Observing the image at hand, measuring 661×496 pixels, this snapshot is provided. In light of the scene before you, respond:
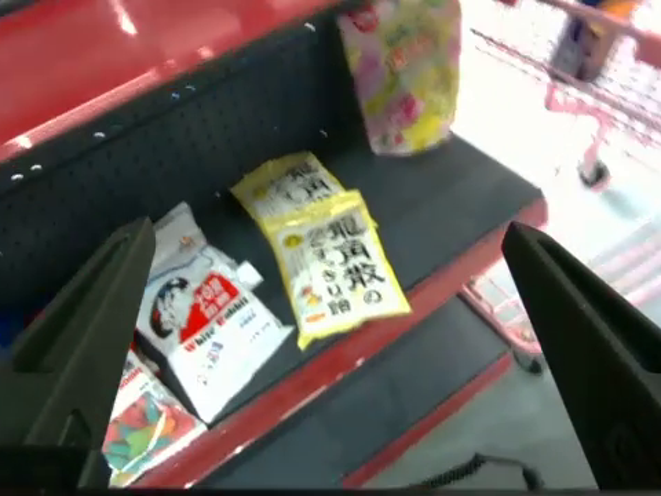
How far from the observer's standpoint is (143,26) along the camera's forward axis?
0.572 feet

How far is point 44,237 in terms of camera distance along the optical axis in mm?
536

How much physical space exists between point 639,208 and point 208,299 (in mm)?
1116

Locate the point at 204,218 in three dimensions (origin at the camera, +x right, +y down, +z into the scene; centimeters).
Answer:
(-18.0, -4.1, 64.1)

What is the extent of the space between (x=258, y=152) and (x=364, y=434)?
539 mm

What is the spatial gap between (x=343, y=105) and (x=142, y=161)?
11.84 inches

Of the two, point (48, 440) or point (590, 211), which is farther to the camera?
point (590, 211)

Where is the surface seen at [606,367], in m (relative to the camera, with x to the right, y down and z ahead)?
(0.052, 0.023, 0.089)

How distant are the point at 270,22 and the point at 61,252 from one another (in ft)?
1.630

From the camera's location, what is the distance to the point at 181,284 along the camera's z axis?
0.526 meters

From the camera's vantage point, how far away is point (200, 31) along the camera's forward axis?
7.26 inches

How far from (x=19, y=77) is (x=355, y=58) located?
0.497 metres

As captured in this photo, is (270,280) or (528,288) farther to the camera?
(270,280)

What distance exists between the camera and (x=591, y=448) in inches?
3.74

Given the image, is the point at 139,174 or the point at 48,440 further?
the point at 139,174

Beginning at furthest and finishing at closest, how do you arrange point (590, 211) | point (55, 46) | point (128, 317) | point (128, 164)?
point (590, 211) > point (128, 164) > point (55, 46) > point (128, 317)

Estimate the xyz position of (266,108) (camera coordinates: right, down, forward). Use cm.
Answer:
(-8.8, -19.0, 62.1)

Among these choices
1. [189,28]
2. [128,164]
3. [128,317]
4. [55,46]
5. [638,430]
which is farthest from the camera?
[128,164]

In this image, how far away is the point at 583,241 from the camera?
1.137 meters

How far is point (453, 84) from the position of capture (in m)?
0.657

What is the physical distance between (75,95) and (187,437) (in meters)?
0.394

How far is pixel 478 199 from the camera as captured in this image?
2.056 ft

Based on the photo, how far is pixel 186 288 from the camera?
52.3 centimetres
